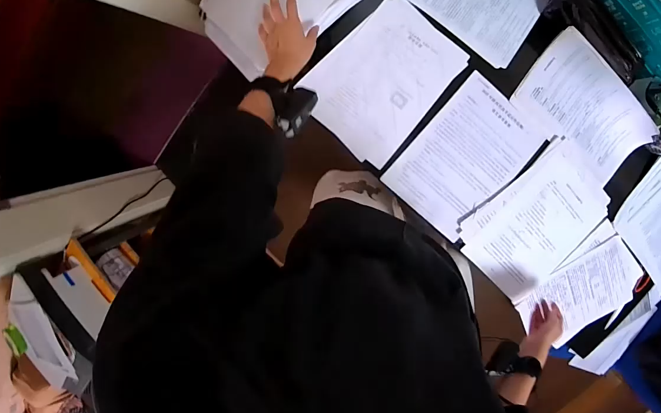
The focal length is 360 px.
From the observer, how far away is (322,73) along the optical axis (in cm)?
69.7

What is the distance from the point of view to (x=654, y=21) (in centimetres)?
36.5

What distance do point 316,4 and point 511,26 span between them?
0.40 m

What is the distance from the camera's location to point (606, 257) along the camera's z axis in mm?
657

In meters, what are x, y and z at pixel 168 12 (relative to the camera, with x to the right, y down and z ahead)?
(-0.347, -0.384, 0.615)

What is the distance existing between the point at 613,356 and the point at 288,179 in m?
1.35

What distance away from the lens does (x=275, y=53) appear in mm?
530

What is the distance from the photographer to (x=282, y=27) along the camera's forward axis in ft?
1.76

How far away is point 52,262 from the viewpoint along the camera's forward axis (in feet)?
2.94

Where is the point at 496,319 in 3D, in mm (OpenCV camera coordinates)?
(659, 490, 1323)

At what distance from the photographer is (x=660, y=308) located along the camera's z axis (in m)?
0.87

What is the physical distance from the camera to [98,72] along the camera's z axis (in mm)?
1176

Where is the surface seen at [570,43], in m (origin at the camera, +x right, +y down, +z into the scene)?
(0.488, -0.309, 0.555)

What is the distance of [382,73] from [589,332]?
826mm

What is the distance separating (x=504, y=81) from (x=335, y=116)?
0.35m

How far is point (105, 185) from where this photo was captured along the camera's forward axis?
41.11 inches

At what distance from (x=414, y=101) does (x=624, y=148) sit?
0.49 meters
